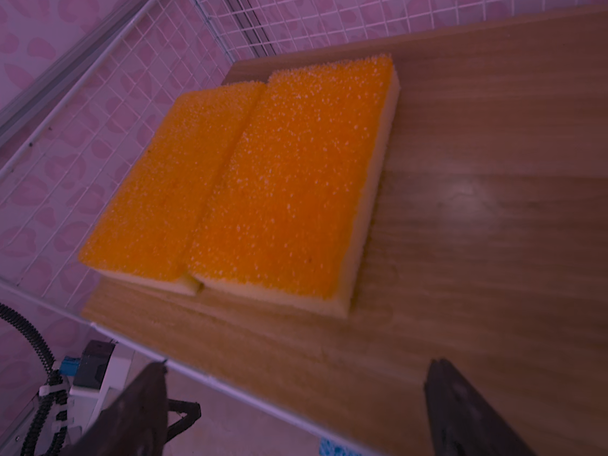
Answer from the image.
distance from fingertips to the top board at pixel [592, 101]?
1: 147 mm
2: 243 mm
1: 147 mm
